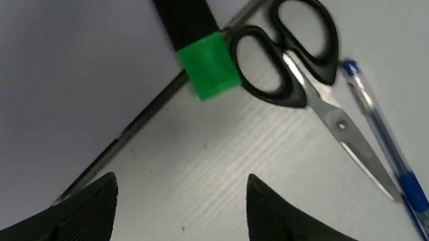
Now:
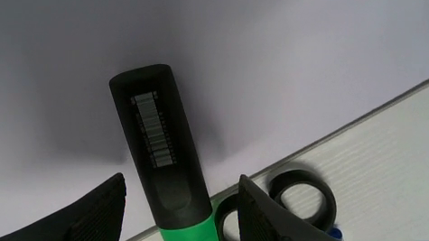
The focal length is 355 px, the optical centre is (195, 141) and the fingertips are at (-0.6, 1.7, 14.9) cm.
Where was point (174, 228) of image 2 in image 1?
[189, 44]
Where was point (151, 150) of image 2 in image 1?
out of view
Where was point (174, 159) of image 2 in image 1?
out of view
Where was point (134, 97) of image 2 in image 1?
out of view
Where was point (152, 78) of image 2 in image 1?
out of view
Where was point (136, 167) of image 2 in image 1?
out of view
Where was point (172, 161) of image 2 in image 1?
out of view
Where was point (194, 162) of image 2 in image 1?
out of view
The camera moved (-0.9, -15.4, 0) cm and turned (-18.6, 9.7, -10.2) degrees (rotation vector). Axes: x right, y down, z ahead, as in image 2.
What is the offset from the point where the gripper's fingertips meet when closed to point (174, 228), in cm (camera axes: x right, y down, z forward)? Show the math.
In image 1: (189, 44)
Lens distortion: small
Corrected for the turn = (189, 44) rotated by (18.6, -9.7, 10.2) degrees = (154, -105)
Disparity in y = -105 - 228 = -333 px
Pixels from centre = -105 - 141 = -246 px
Depth = (focal length · move down - pixels from centre · move ahead) / disparity = (355 · (-15.4) - (-246) · 0) / (-333) = (-5467 - 0) / (-333) = -5467 / (-333) = 16.4 cm
Right of the camera = (x - centre x) · depth / focal length = (174 - 195) · 16.4 / 355 = -1.0 cm
Down from the camera = (y - centre y) · depth / focal length = (228 - 141) · 16.4 / 355 = 4.0 cm
Offset = (right, down, depth) - fingertips = (-1.0, 4.0, 16.4) - (-0.6, 1.7, 14.9) = (-0.4, 2.3, 1.5) cm
Between the fingers? no
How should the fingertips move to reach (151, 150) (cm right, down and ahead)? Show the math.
In image 1: out of view, so can't triangulate
Estimated depth ≈ 14.3 cm
Right of the camera = (x - centre x) · depth / focal length = (151 - 195) · 14.3 / 355 = -1.8 cm
Down from the camera = (y - centre y) · depth / focal length = (150 - 141) · 14.3 / 355 = 0.4 cm
Offset = (right, down, depth) - fingertips = (-1.8, 0.4, 14.3) - (-0.6, 1.7, 14.9) = (-1.2, -1.3, -0.6) cm
Between the fingers? maybe
